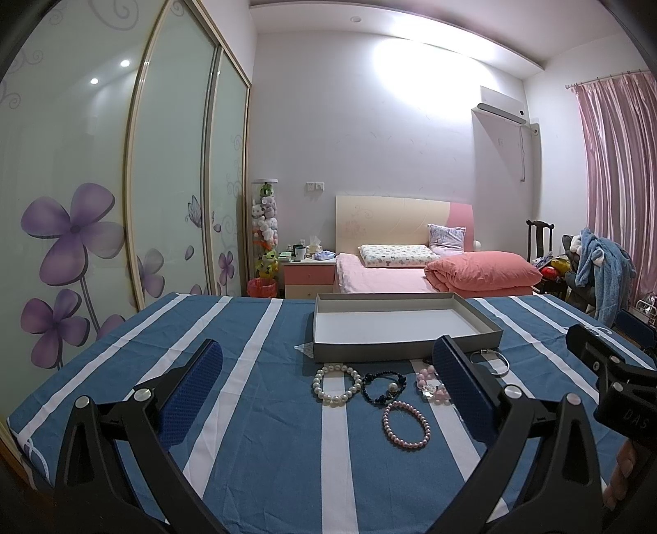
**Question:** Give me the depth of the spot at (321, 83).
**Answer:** The distance from the camera to the spot at (321, 83) is 208.4 cm.

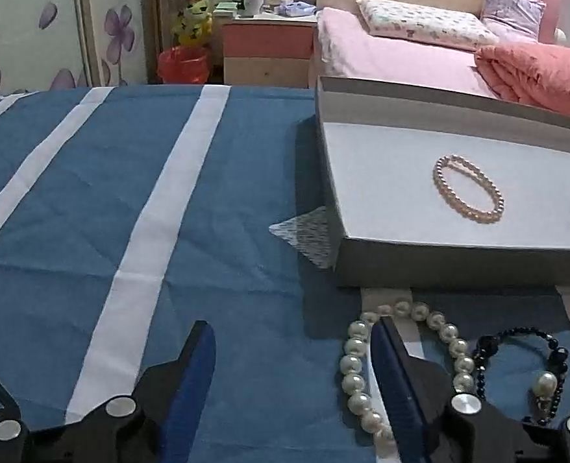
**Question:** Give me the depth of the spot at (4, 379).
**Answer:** The distance from the camera to the spot at (4, 379) is 14.6 cm.

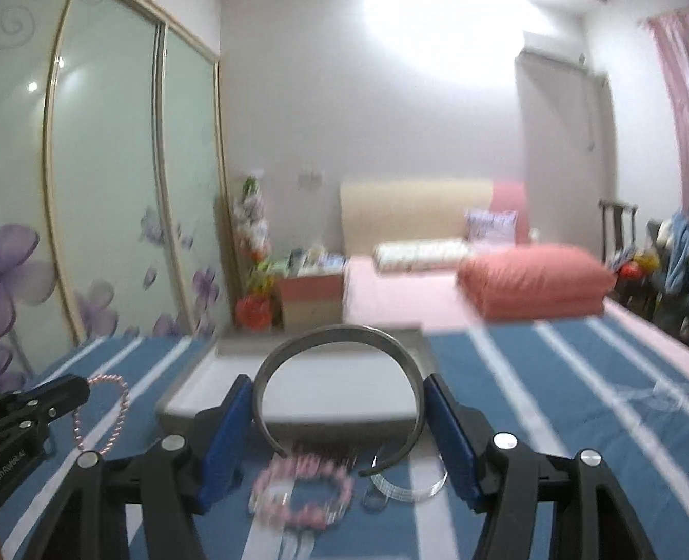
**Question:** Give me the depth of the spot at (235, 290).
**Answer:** The distance from the camera to the spot at (235, 290) is 238.7 cm.

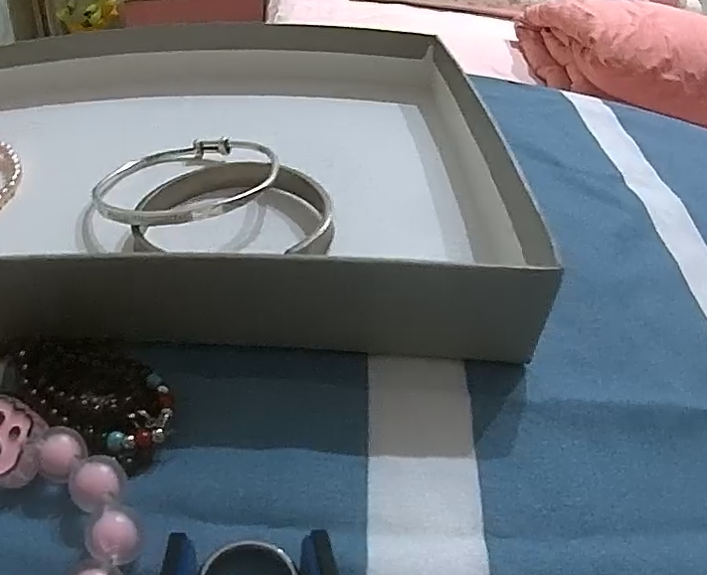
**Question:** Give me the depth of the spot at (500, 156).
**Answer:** The distance from the camera to the spot at (500, 156) is 20.8 cm.

